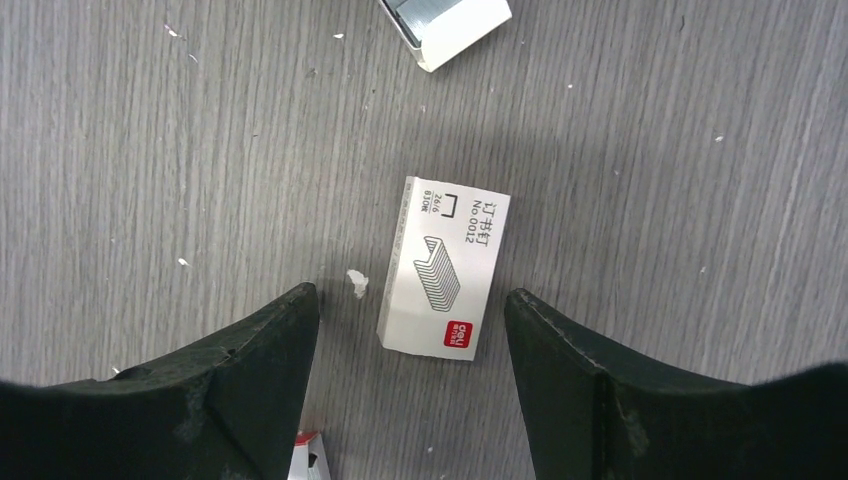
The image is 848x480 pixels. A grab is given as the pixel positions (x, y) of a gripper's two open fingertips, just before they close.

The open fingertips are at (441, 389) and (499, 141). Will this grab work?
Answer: Yes

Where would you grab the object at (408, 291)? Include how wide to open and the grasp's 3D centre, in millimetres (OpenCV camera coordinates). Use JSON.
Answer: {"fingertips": [[360, 248], [520, 281]], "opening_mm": 55, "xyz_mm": [7, 7, 146]}

